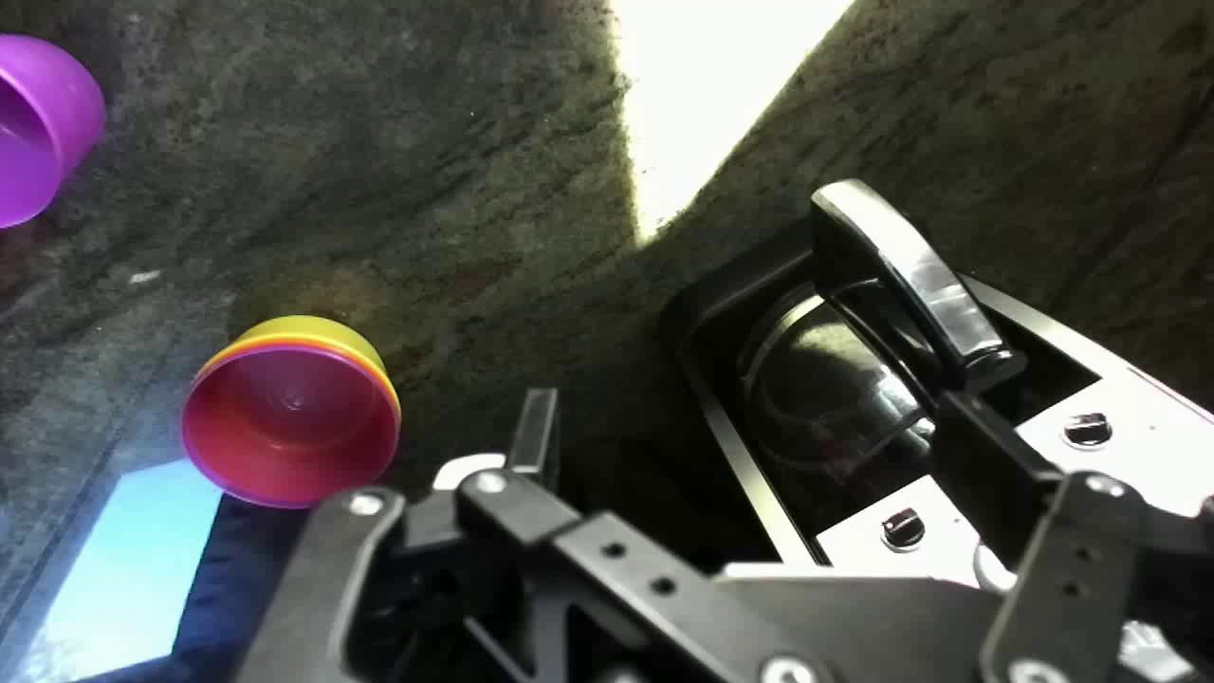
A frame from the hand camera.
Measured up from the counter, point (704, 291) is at 15mm.
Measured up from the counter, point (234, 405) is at 25mm.
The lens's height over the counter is 420mm.
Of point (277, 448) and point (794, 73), point (794, 73) is lower.
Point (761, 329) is 49mm above the counter.
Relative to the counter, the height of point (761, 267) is 21mm.
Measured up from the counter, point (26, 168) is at 29mm.
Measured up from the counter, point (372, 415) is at 31mm.
